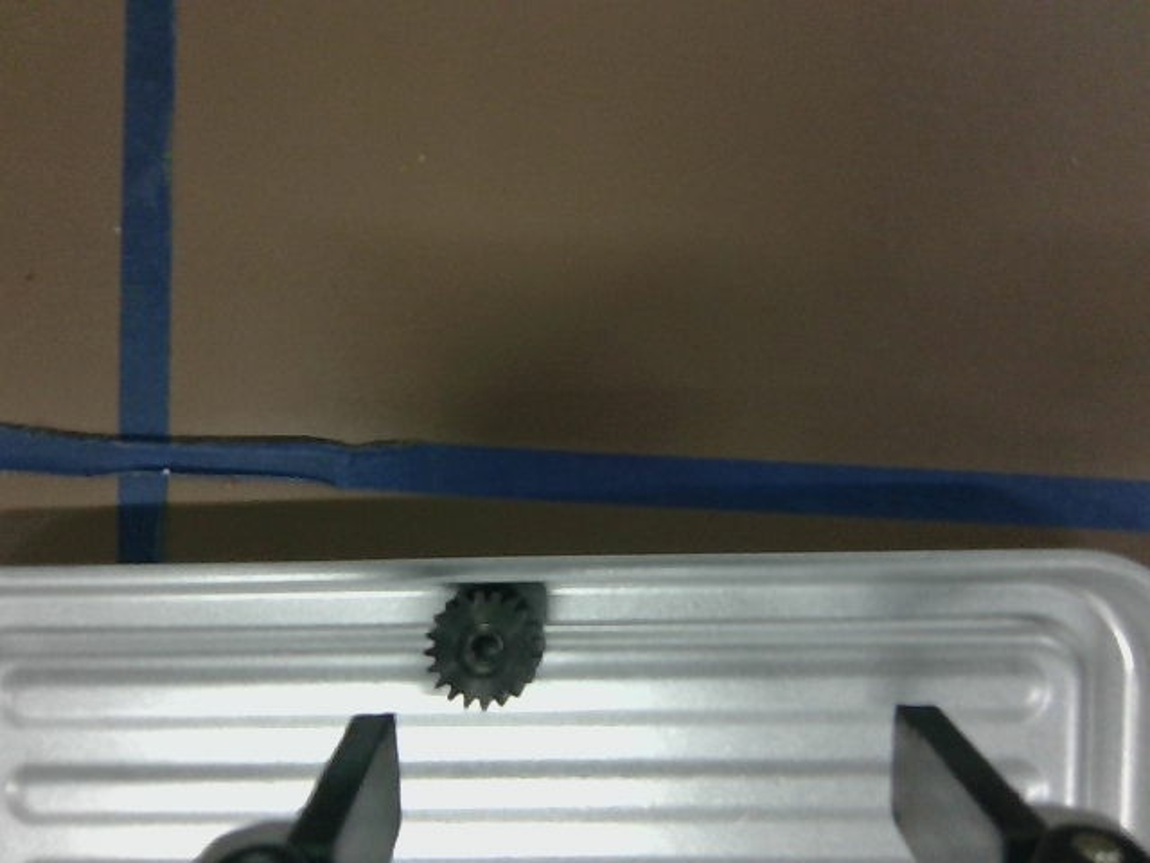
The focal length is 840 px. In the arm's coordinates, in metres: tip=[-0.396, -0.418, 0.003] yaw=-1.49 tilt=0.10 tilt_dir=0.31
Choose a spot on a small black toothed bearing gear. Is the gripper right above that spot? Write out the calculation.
Small black toothed bearing gear: pixel (486, 651)
Going straight down, the gripper lands at: (639, 724)
Offset right in the image ≈ -0.029 m
Offset up in the image ≈ 0.017 m
Image right, in the arm's axes = (cos(yaw), sin(yaw)) = (cos(-1.49), sin(-1.49)) = (0.081, -0.997)
Image up, in the arm's axes = (-sin(yaw), cos(yaw)) = (0.997, 0.081)
Move = offset right × image right + offset up × image up = -0.029 × (0.081, -0.997) + 0.017 × (0.997, 0.081) = (0.015, 0.030) m
Target = tip + move = (-0.396, -0.418) + (0.015, 0.030) = (-0.381, -0.388) m
Distance to move = √(0.015² + 0.030²) = 0.034 m
Lined up (within 0.02 m)? 0.034 ≥ 0.02, so no
